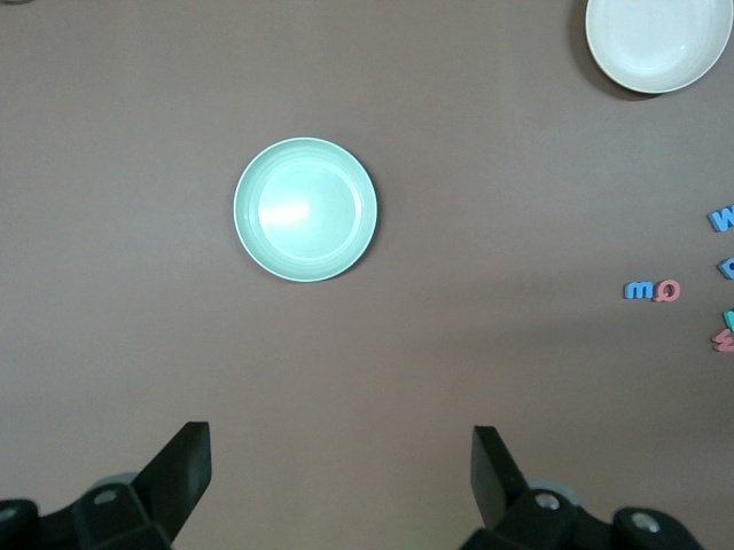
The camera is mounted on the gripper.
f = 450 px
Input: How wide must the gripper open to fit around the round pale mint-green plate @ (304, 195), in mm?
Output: 198 mm.
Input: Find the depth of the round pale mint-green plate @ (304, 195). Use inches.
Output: 25.0 in.
